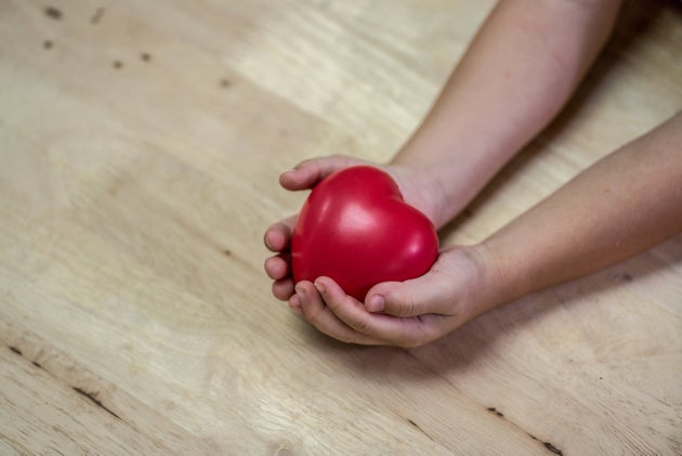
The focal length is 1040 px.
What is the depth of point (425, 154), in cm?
66.4
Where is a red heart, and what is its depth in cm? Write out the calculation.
Location: (361, 233)
Opposite edges: (294, 228), (437, 239)
Span in the image = sqrt((437 - 294)^2 + (239 - 228)^2) = 143 px
Actual span ≈ 7.8 cm
Distance from the camera = focal length * actual span / span in the image = 1040 * 7.8 / 143 = 56.7 cm
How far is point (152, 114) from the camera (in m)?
0.73
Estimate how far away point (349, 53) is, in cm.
76.3
